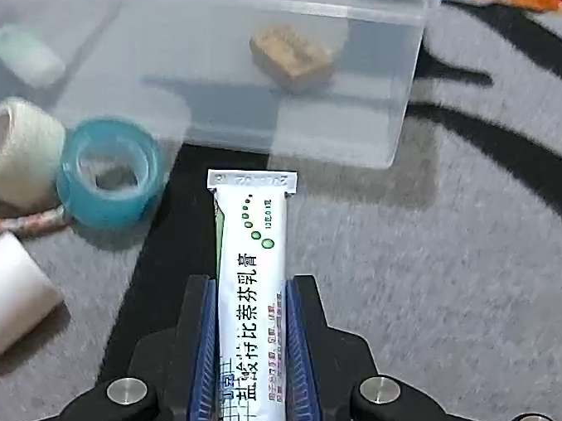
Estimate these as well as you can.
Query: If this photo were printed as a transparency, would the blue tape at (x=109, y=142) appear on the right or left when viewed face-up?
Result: left
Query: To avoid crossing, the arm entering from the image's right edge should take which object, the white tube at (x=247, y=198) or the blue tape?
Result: the white tube
